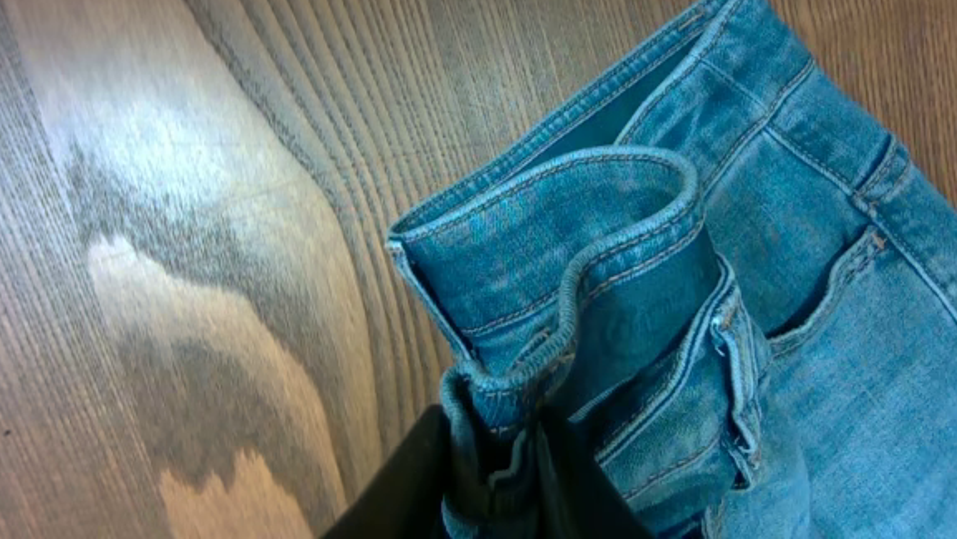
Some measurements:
Operator: Distance the end effector must still advance to come level with the denim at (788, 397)?
(A) 10.3 inches (B) 3.2 inches (C) 7.0 inches (D) 4.7 inches
Robot: B
Operator: left or right for the denim
(A) left (B) right
Robot: B
